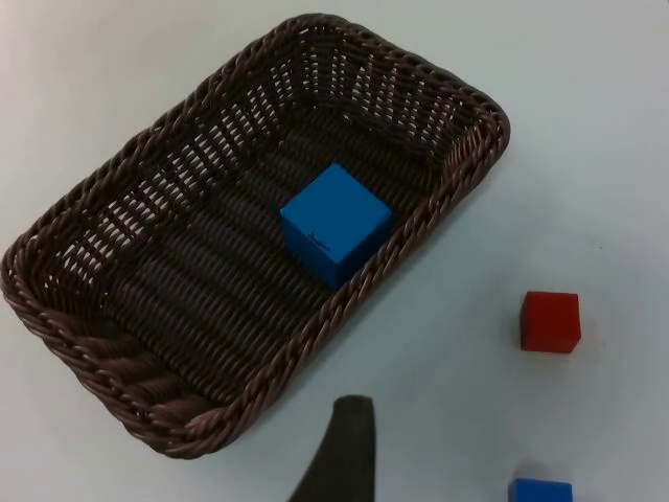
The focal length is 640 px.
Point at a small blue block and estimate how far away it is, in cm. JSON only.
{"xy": [336, 224], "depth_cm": 37.8}
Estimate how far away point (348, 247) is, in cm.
37.1
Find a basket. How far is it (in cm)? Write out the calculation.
Location: (157, 279)
Edge pixels: (81, 383), (415, 56)
Size in the image = sqrt((415 - 81)^2 + (383 - 56)^2) = 467 px
Real size ≈ 29.3 cm
Distance = focal length * real size / size in the image = 640 * 29.3 / 467 = 40.2 cm
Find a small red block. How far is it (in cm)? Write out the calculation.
Location: (549, 314)
Edge pixels: (521, 322), (579, 322)
Size in the image = 579 - 521 = 58 px
Real size ≈ 3.3 cm
Distance = focal length * real size / size in the image = 640 * 3.3 / 58 = 36.4 cm
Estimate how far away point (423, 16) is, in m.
0.547
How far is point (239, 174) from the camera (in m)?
0.467
